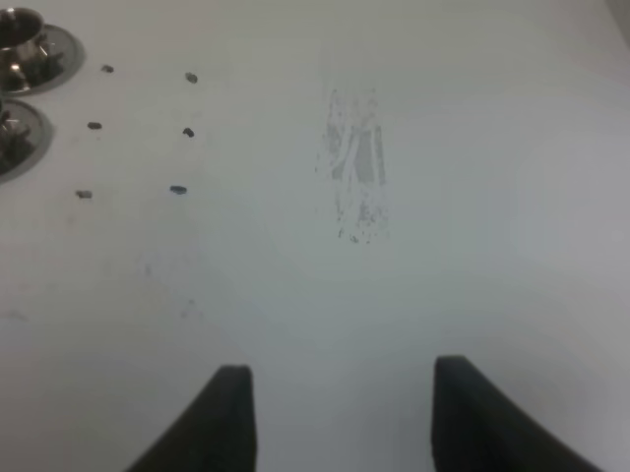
the spot at pixel (6, 73) camera depth - 19.4 inches.
distance from camera to the spot at pixel (430, 344) - 15.1 inches.
the spot at pixel (450, 345) depth value - 15.1 inches.
the spot at pixel (42, 338) depth (from camera) - 14.7 inches.
the spot at pixel (117, 114) depth (from camera) - 19.4 inches.
